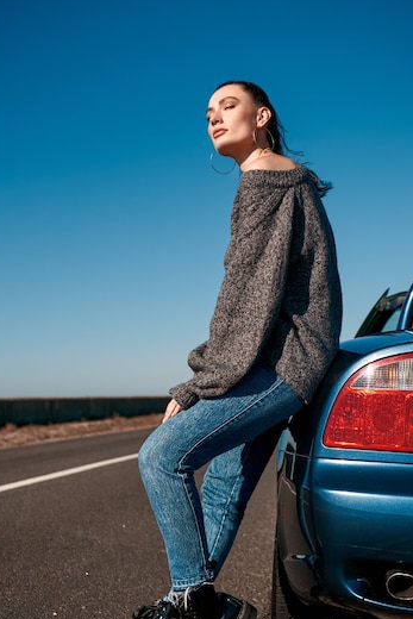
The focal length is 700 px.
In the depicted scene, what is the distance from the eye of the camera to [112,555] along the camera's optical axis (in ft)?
14.1

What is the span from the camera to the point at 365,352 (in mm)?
2241

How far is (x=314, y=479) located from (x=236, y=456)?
0.53 m

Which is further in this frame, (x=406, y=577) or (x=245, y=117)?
(x=245, y=117)

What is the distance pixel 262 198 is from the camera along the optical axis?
2.25m

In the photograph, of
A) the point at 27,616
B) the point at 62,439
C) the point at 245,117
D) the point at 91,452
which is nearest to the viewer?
the point at 245,117

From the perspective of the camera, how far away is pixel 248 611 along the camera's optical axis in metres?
2.31

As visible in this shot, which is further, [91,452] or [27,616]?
[91,452]

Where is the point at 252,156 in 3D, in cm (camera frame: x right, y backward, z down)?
(17, -253, -55)

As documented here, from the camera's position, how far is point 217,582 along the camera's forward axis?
12.2ft

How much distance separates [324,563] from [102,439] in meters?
12.1

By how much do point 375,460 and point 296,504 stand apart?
32cm

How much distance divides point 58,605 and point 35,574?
0.61m

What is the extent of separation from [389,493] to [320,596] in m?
0.42

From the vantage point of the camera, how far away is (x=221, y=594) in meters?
2.33

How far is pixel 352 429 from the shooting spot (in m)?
2.14

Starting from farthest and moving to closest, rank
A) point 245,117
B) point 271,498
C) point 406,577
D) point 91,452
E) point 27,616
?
point 91,452
point 271,498
point 27,616
point 245,117
point 406,577

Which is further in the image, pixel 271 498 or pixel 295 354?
pixel 271 498

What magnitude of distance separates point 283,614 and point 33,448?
9732mm

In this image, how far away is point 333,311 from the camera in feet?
7.76

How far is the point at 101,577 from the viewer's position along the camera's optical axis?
377 centimetres

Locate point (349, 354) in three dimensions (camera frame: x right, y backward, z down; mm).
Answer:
(476, -2334, 149)

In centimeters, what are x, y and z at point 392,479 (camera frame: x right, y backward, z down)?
(54, -201, 49)
